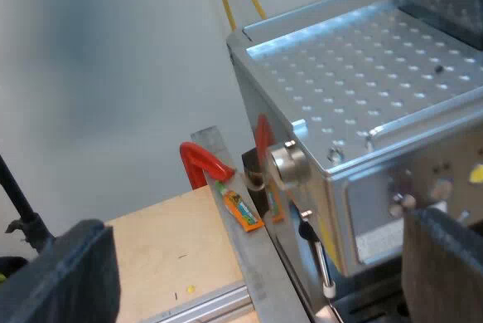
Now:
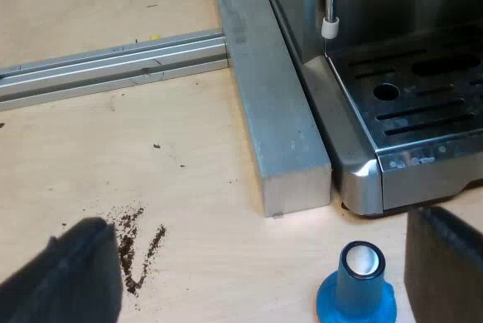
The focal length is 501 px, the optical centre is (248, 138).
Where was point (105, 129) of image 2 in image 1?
out of view
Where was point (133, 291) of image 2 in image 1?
out of view
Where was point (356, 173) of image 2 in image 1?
out of view
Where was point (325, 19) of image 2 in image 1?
[324, 285]
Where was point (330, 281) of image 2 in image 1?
out of view
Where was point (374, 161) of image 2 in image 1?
out of view
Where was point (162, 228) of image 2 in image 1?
out of view
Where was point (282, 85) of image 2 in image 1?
out of view
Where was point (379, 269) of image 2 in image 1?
out of view
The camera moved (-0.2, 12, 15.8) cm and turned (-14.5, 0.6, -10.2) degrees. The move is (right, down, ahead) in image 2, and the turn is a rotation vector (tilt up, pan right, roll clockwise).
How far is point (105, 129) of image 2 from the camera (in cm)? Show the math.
Same point in image 1: out of view, so can't triangulate
Estimated depth ≈ 46.7 cm
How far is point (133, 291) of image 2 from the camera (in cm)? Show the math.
Same point in image 1: out of view, so can't triangulate
Estimated depth ≈ 35.4 cm
